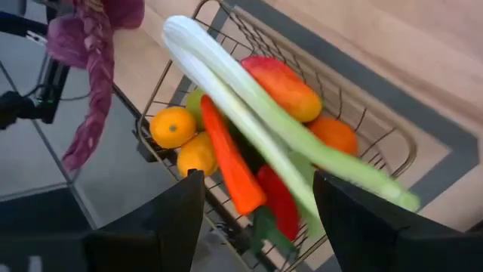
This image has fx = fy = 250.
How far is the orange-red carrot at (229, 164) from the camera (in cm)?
27.8
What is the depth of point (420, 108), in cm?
29.1
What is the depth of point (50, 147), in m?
2.44
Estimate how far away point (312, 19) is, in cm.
34.7
